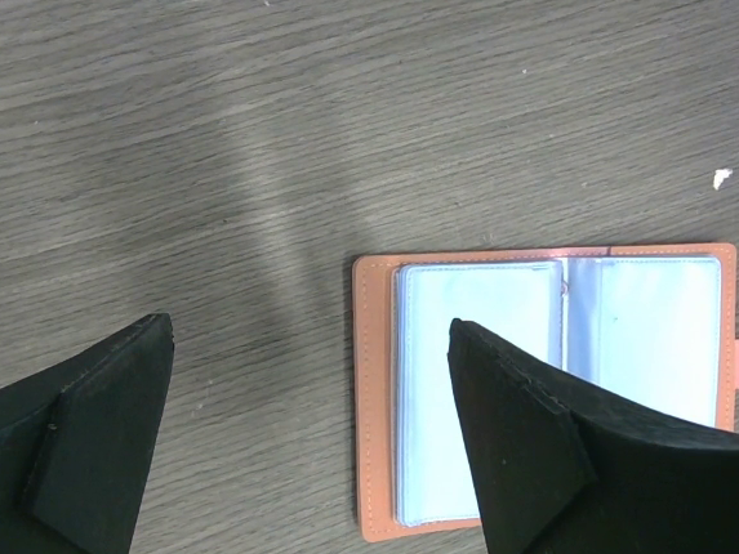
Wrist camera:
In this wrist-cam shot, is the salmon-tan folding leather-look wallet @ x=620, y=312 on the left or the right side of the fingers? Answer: Right for the salmon-tan folding leather-look wallet @ x=620, y=312.
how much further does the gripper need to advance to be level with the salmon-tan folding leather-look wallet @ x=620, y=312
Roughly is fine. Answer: Estimated 4 centimetres.
